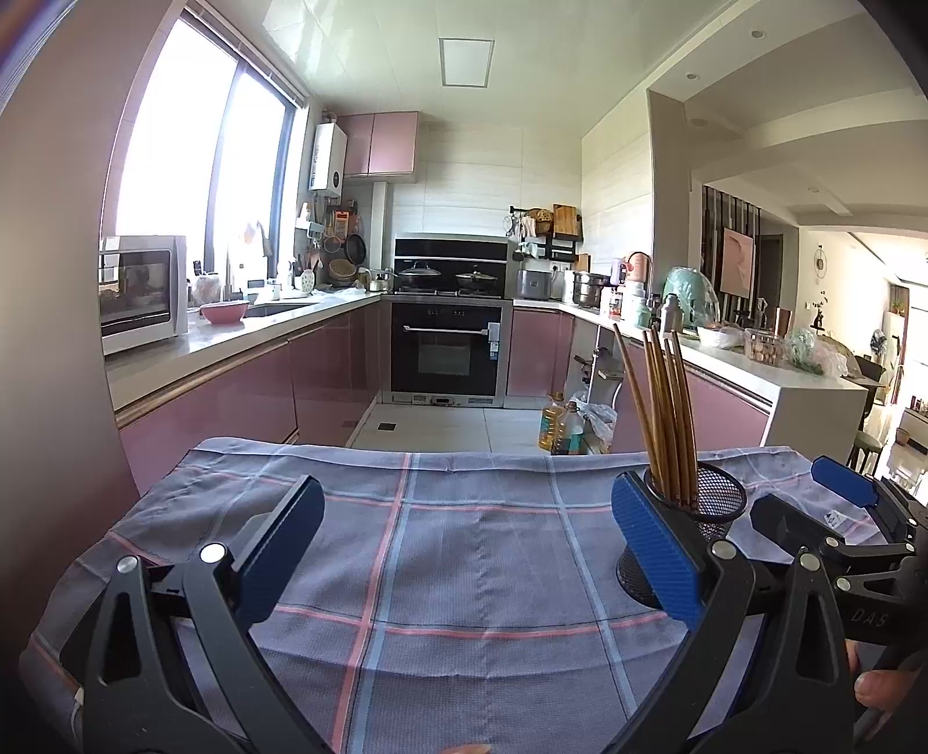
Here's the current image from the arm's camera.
1. Am I right that the built-in oven @ (449,347) is wider than 0.33 meters?
Options: No | Yes
Yes
